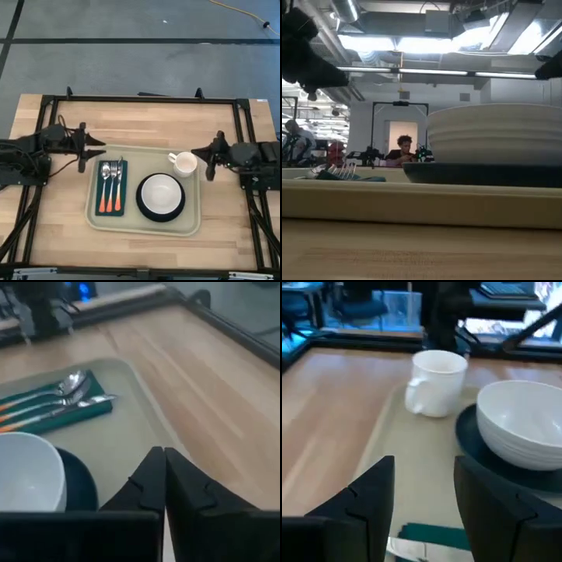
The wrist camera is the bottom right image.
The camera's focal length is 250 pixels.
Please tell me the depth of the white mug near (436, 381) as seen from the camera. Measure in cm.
Approx. 39 centimeters

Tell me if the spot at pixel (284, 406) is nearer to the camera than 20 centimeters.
No

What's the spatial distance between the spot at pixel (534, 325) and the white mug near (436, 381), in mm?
Approx. 394 millimeters

